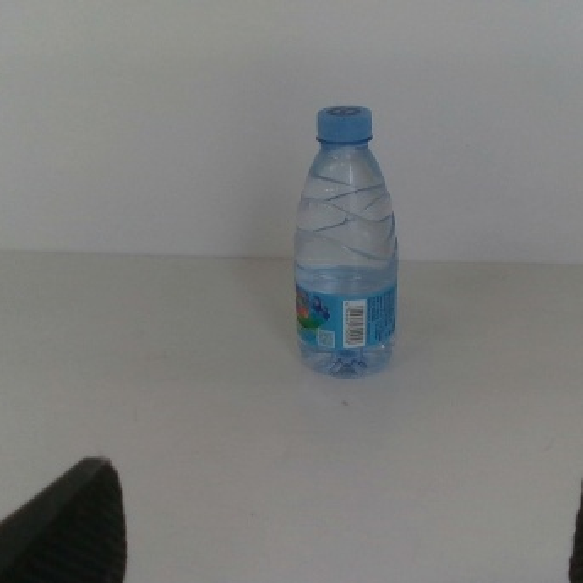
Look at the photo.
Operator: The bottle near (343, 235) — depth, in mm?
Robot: 453 mm
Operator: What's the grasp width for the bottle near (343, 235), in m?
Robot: 0.062 m
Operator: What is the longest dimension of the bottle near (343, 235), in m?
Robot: 0.167 m
